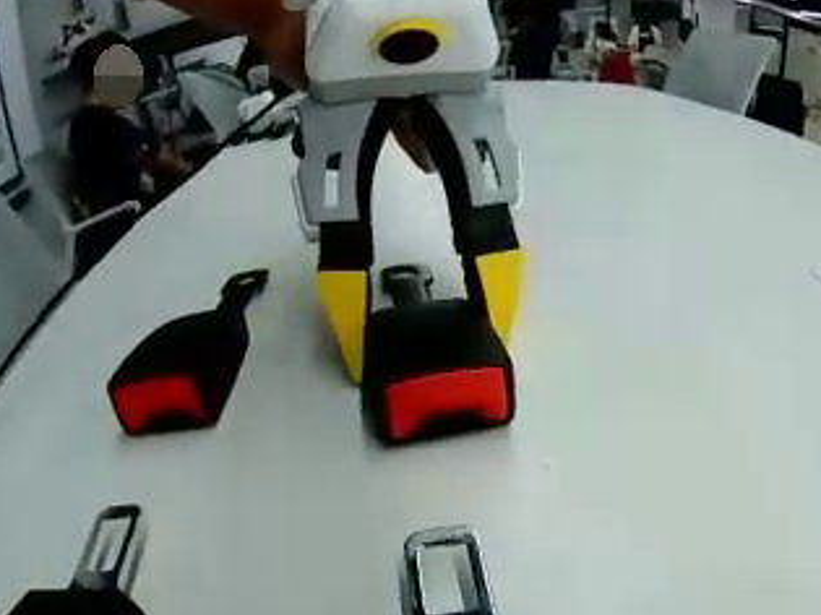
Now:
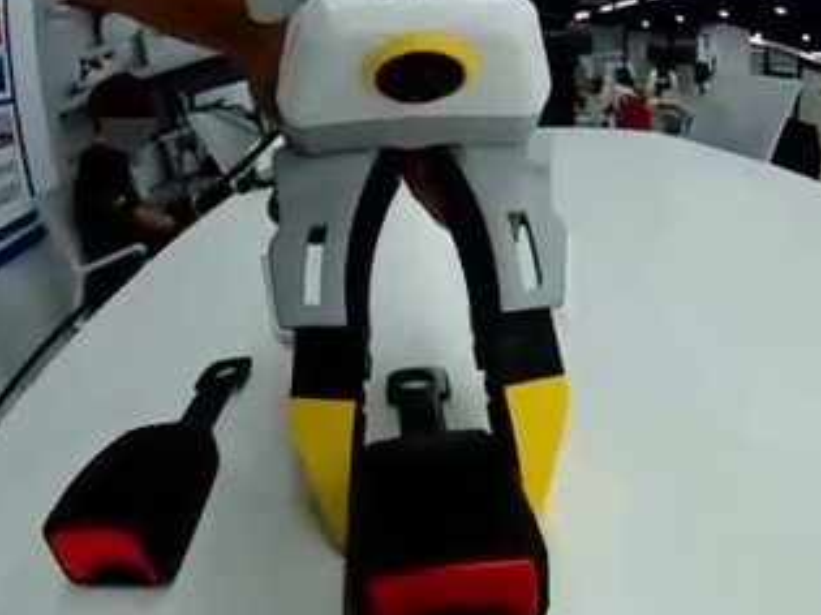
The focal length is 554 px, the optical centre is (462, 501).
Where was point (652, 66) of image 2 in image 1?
[635, 21]
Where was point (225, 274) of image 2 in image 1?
[230, 212]
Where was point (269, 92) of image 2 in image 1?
[293, 58]
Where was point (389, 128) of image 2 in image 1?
[386, 83]
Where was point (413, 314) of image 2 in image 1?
[403, 234]
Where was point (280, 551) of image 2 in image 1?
[305, 394]
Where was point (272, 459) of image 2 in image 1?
[293, 334]
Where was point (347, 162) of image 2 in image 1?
[355, 108]
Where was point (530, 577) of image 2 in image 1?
[500, 381]
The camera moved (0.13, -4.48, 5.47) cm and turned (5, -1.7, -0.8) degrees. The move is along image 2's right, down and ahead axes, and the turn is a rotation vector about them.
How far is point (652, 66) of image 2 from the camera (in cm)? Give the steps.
In image 1: (635, 21)
Lens distortion: too large to triangulate
Estimated depth ≈ 437.3 cm
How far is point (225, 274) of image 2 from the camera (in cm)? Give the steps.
In image 1: (230, 212)
Lens distortion: too large to triangulate
Estimated depth ≈ 44.8 cm
